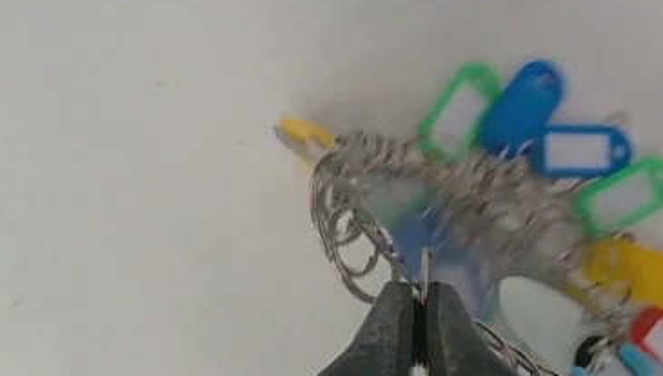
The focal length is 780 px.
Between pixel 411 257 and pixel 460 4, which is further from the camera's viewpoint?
pixel 460 4

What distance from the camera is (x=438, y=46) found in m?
0.317

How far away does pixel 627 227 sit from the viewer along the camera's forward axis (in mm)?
315

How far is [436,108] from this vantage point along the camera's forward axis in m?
0.311

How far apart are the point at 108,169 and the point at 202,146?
0.034 meters

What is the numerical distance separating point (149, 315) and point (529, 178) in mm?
151

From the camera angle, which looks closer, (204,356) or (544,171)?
(204,356)

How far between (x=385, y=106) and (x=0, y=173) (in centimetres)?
14.0

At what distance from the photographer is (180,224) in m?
0.290

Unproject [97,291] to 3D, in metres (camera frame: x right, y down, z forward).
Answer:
(-0.080, 0.036, 0.282)

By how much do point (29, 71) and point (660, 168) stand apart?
0.251 metres

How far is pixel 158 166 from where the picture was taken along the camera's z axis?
29.3cm

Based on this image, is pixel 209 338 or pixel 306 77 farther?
pixel 306 77

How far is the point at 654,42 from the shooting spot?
333mm

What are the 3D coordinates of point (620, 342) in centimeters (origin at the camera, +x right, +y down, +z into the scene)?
(11.1, 5.9, 28.8)

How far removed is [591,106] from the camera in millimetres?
323

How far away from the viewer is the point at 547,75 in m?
0.320
